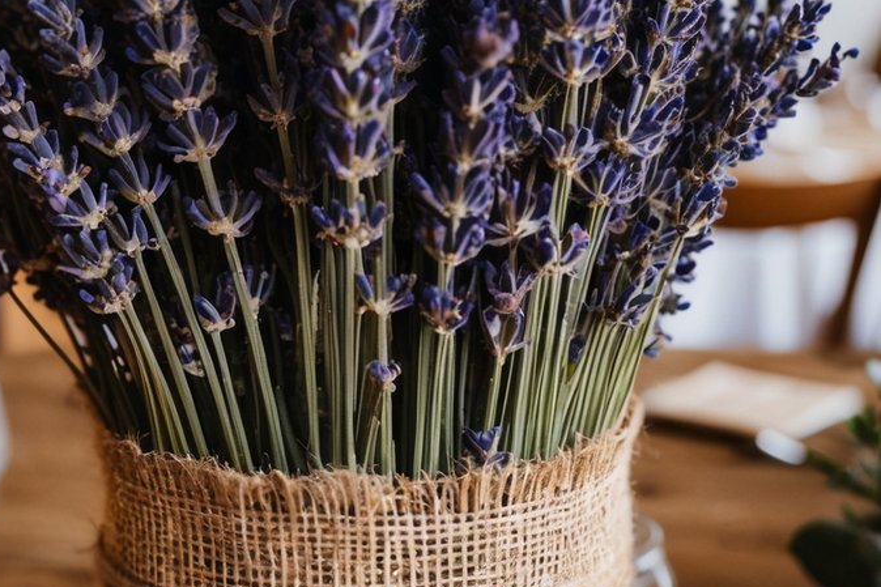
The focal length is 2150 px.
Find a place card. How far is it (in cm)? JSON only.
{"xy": [750, 402], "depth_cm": 94.3}
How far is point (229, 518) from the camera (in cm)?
55.1
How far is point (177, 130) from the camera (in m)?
0.520
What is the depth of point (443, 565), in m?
0.550
